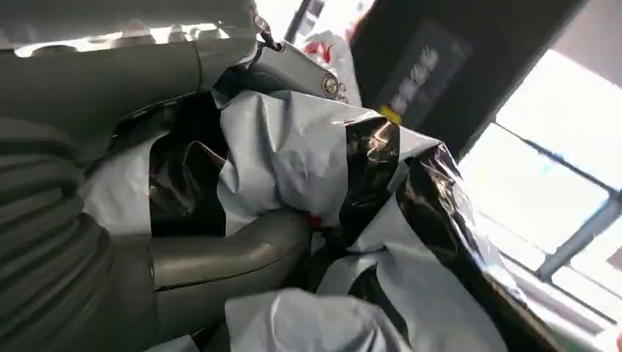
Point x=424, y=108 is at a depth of 11.4 inches.
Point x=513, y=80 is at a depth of 10.4 inches.
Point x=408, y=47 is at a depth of 11.0 inches.
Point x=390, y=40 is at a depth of 11.1 inches.
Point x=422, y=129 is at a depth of 11.5 inches.
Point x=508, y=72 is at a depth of 10.3 inches.
